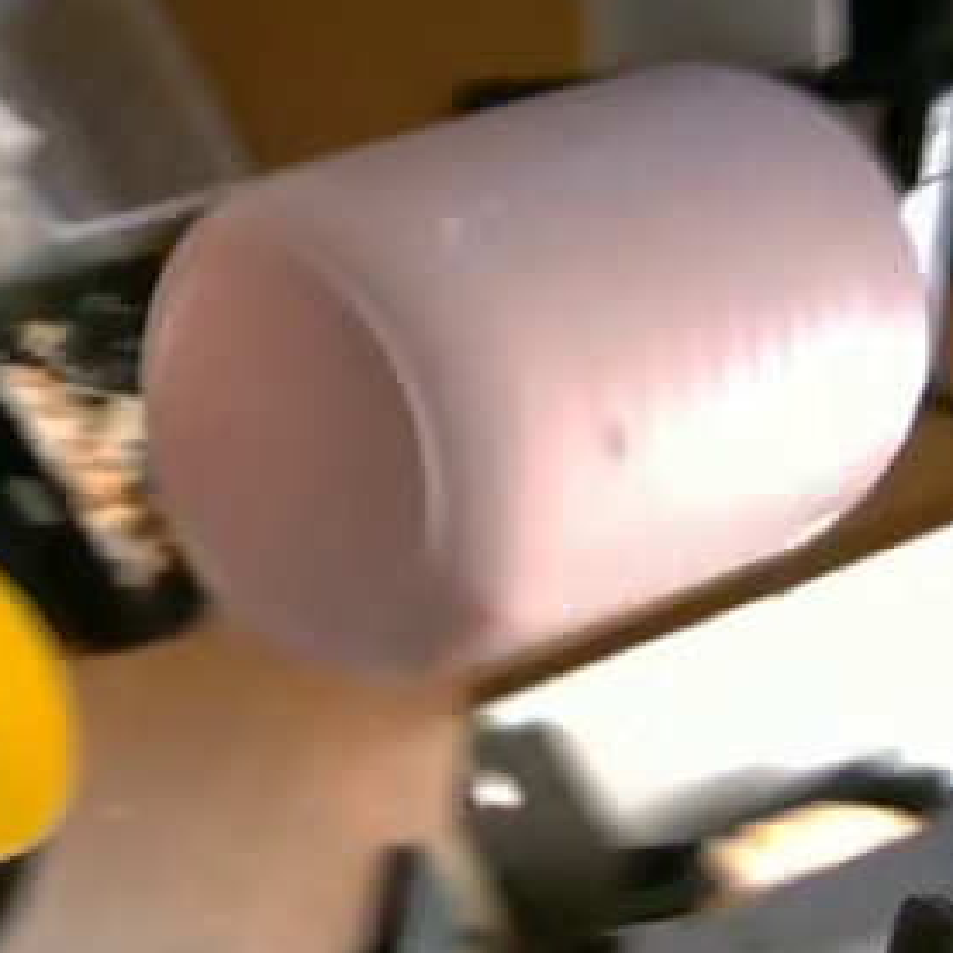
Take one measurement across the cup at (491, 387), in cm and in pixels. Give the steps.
Real size ~ 10.3 cm
Opposite edges: (157, 488), (911, 262)
Size in the image = sqrt((911 - 157)**2 + (488 - 262)**2) = 787 px
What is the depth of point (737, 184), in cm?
13.7
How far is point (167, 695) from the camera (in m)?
0.592
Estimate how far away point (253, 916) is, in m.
0.578
